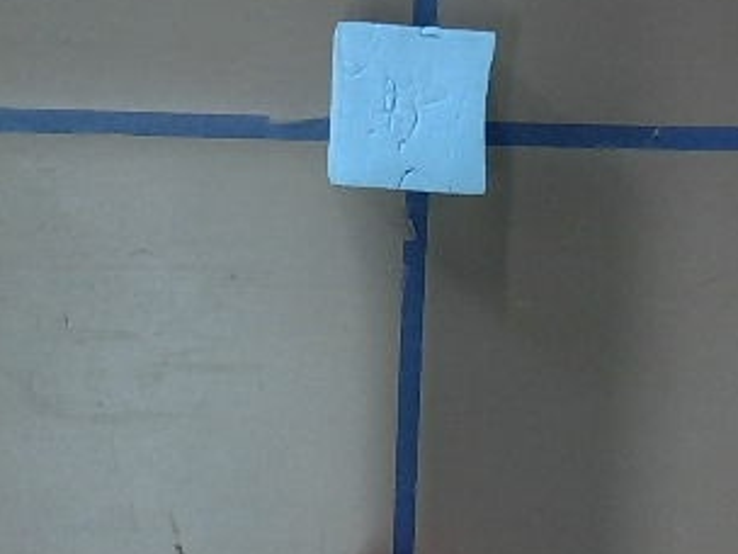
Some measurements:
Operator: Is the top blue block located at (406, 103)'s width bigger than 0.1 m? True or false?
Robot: false
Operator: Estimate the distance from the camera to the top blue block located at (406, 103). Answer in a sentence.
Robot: Looking through the camera, the top blue block located at (406, 103) is about 0.417 m away.
